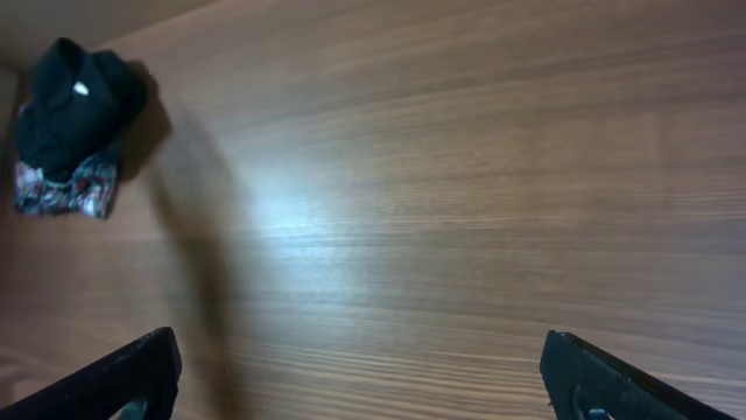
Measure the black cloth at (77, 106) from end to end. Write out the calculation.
Real span ≈ 20.8 cm
Opposite edges: (41, 168), (110, 52)
Span in pixels = √((110 − 41)² + (168 − 52)²) = 135 px
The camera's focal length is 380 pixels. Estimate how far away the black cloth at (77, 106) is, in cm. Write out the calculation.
Distance = focal length × real span / span in pixels = 380 × 20.8 / 135 = 58.5 cm
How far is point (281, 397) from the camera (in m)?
0.416
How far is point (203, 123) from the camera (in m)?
0.550
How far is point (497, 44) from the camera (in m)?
0.398
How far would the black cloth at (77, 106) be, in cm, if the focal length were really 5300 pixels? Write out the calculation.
Distance = focal length × real span / span in pixels = 5300 × 20.8 / 135 = 816.6 cm
